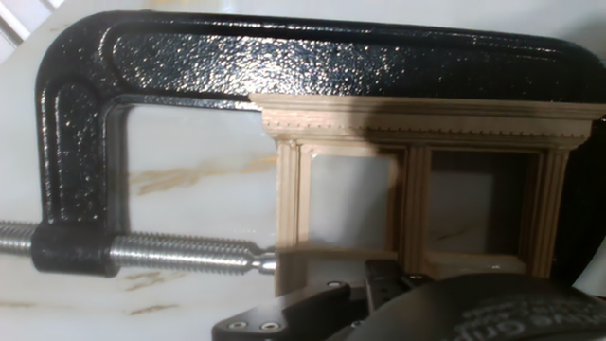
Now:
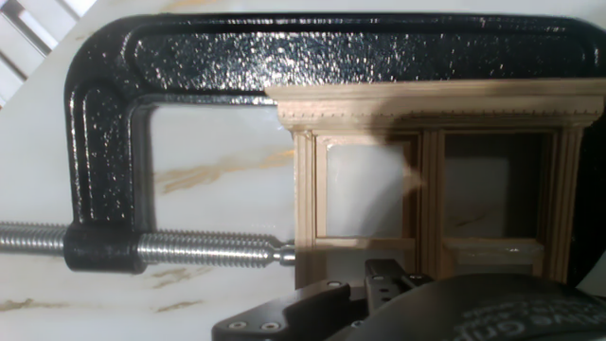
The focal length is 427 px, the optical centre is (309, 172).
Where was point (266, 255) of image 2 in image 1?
[245, 262]
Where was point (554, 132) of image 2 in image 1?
[540, 153]
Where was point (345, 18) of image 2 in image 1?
[335, 27]
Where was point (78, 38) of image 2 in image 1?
[52, 29]
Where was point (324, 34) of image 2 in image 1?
[313, 42]
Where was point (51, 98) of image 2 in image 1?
[22, 90]
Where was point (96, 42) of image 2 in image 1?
[71, 36]
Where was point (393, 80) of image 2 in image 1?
[381, 91]
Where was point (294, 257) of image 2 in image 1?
[275, 264]
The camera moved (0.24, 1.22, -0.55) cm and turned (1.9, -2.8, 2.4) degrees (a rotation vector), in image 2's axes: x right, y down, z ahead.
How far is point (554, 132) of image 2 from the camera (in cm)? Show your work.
Same point in image 1: (540, 153)
Lens distortion: small
Without the rotation = (540, 153) rotated by (-1.9, 2.8, -2.4) degrees = (567, 156)
Disparity in y = 156 - 132 = 24 px
Pixels from centre = 156 - 172 = -16 px
Depth = (focal length × move down - pixels from centre × move ahead) / disparity = (427 × 1.22 - (-16) × (-0.55)) / 24 = (520.94 - 8.8) / 24 = 512.14 / 24 = 21.3 cm
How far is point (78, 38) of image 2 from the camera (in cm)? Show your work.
Same point in image 1: (52, 29)
Lens distortion: small
Without the rotation = (52, 29) rotated by (-1.9, 2.8, -2.4) degrees = (77, 58)
Disparity in y = 58 - 38 = 20 px
Pixels from centre = 58 - 172 = -114 px
Depth = (focal length × move down - pixels from centre × move ahead) / disparity = (427 × 1.22 - (-114) × (-0.55)) / 20 = (520.94 - 62.7) / 20 = 458.24 / 20 = 22.9 cm
